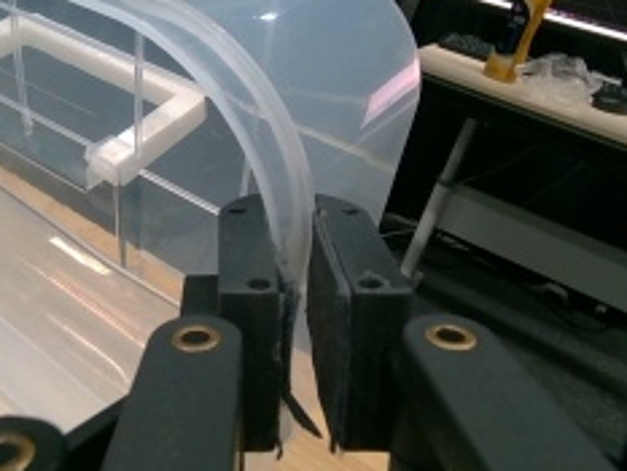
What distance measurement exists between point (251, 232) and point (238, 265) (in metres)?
0.011

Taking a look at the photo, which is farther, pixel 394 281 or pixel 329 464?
pixel 329 464

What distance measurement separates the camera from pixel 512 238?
5.216 ft

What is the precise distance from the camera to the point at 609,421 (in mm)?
1538

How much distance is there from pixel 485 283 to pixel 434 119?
541 mm

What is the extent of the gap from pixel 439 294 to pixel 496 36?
74.5 centimetres

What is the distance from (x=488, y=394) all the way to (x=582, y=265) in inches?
63.47

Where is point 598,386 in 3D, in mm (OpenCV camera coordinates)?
(734, 390, 1645)

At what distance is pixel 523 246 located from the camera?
158.8 centimetres

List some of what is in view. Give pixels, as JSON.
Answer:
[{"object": "raised lid", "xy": [305, 52]}]

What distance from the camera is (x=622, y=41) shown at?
1313mm

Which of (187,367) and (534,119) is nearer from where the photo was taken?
(187,367)

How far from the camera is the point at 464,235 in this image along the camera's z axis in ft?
5.383

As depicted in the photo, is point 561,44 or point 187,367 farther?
point 561,44

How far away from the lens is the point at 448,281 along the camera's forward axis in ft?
6.159

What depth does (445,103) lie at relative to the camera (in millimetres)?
1003

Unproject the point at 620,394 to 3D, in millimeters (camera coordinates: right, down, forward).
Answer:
(785, 408, 1641)

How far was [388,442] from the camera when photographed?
0.086m
